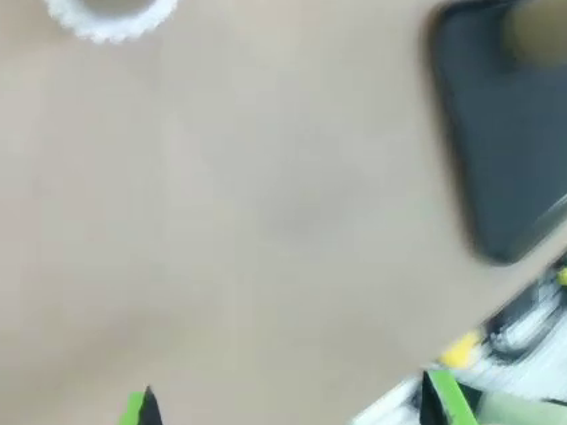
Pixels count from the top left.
Please tell me the depth of the point at (363, 223) as seen from the camera. Measure in centimeters.
about 37.8 centimeters
I'm trying to figure out if the point at (42, 93) or the point at (254, 7) is closer to the camera. Which?
the point at (42, 93)
Work out how far the point at (254, 7) is from the point at (445, 67). Measure in centimeters.
about 19.1 centimeters
I need the actual distance from the point at (6, 346) to the point at (154, 229), not the on-screen one. Measure in centimeters.
about 11.5 centimeters
does the point at (6, 346) sit further than 20 centimeters away from the lens
yes
